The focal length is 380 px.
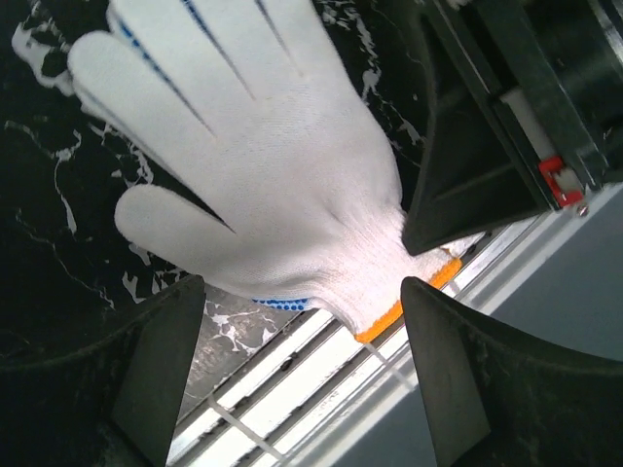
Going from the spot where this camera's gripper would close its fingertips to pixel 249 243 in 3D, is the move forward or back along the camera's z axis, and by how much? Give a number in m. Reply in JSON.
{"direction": "forward", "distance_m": 0.060}

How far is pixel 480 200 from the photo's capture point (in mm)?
177

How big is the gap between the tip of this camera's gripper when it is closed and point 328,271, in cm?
6.7

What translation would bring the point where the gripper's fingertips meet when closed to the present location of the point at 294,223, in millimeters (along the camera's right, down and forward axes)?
(-5, -26, 63)

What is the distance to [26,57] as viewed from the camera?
0.179 meters

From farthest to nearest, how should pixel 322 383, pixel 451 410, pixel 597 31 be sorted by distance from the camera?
pixel 322 383
pixel 597 31
pixel 451 410

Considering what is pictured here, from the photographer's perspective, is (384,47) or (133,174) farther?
(384,47)

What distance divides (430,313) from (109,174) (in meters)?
0.169

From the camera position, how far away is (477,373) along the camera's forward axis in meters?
0.084

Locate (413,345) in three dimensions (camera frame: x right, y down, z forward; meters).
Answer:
(0.039, 0.039, 0.135)

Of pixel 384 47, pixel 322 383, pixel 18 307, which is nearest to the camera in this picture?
pixel 18 307

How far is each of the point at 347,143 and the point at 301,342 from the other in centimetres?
12.2

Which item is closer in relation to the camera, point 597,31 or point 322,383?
point 597,31

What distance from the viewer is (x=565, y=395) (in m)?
0.055

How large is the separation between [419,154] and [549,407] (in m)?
0.195

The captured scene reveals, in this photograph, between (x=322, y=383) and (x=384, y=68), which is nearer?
(x=384, y=68)

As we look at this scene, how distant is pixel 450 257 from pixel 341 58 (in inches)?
5.13

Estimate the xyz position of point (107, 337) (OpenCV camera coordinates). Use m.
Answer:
(-0.044, 0.023, 0.086)

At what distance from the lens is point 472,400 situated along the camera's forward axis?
0.086m

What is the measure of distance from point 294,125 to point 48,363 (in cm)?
16.8

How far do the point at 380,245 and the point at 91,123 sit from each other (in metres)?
0.164

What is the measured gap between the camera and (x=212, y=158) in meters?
0.201

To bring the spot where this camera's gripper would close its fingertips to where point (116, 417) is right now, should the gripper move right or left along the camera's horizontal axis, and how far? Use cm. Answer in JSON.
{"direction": "left", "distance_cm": 4.0}

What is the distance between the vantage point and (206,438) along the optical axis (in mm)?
228

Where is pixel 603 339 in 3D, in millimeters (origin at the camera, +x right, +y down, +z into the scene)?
(230, 79, 290)

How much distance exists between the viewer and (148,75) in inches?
7.44

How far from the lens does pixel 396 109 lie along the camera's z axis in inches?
8.94
